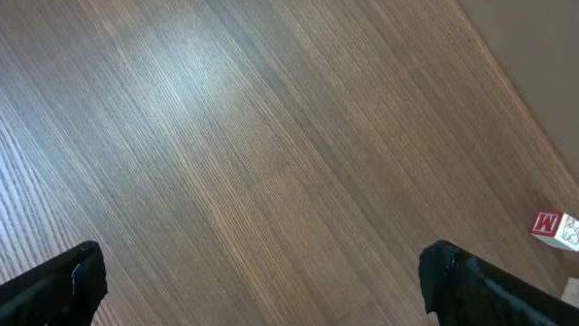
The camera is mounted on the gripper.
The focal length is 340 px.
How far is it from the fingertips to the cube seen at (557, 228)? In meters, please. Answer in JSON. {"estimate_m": 0.402}
